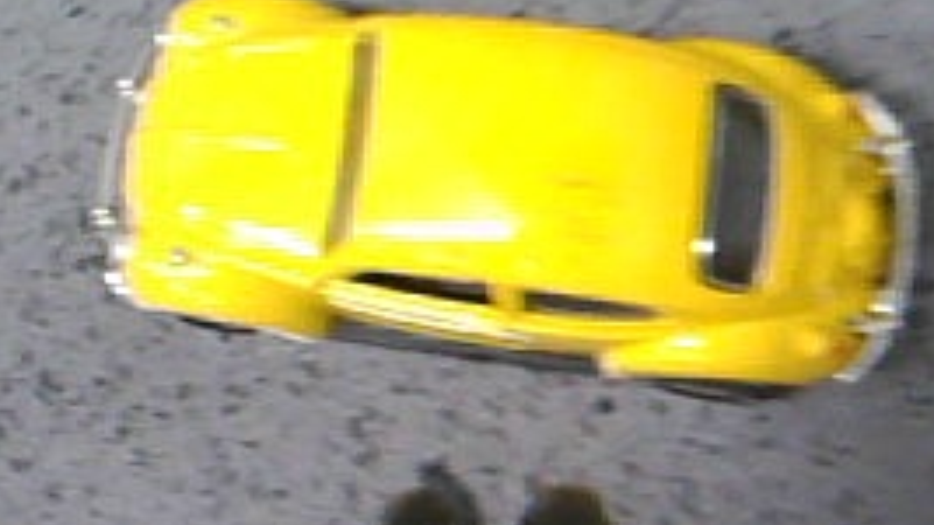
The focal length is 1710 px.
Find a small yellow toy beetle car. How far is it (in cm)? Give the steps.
Position in the image: (683, 211)
Endpoints: (486, 353), (532, 24)
Apparent size = √((532 − 486)² + (353 − 24)²) = 332 px
Physical size ≈ 4.5 cm
Distance from the camera = focal length × physical size ÷ apparent size = 1710 × 4.5 ÷ 332 = 23.2 cm
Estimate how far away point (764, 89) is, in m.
0.22
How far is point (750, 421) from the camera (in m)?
0.24
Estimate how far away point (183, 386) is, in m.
0.25
